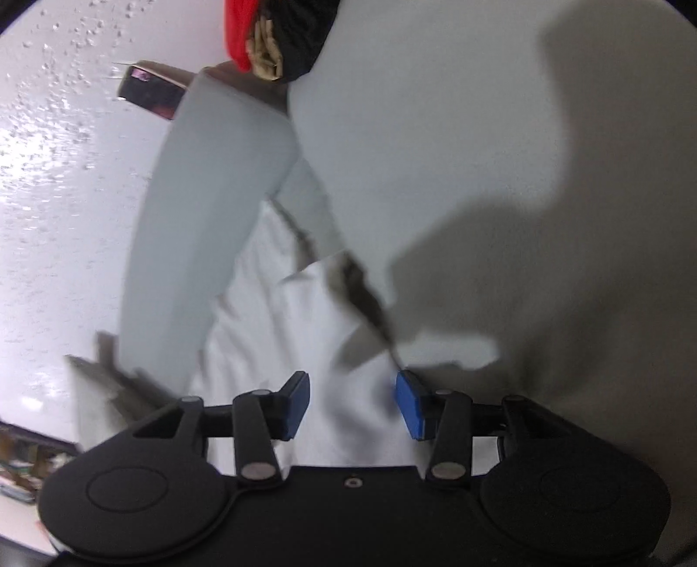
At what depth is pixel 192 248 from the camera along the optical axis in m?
0.59

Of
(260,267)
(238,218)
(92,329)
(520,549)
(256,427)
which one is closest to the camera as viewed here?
(520,549)

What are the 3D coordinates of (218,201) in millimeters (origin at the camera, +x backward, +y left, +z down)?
(-541, 250, -180)

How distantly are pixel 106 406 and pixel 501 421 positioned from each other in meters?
1.01

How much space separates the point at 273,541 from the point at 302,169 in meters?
0.49

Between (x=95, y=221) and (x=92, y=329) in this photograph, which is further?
(x=92, y=329)

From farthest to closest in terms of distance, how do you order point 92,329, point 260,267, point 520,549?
point 92,329 → point 260,267 → point 520,549

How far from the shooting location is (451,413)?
81 millimetres

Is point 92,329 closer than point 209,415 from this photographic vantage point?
No

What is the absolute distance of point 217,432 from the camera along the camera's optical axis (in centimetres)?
8.6

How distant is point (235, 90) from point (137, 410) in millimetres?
921

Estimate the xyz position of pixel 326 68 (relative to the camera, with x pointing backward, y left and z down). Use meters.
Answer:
(-0.280, 0.030, -0.244)

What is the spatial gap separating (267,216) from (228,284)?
0.20m

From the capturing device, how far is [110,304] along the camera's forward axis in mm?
795

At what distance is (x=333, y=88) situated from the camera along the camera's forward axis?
0.26 metres

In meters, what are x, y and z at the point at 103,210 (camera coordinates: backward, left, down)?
(-0.610, 0.628, -0.222)

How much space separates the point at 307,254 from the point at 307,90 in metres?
0.21

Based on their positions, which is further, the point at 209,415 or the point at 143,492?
the point at 209,415

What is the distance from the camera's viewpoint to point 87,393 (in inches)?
30.30

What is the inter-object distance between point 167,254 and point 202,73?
1.232 feet

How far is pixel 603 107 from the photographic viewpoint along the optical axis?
0.07 metres

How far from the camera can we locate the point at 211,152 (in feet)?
1.62

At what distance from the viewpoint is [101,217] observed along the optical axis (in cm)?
62.0
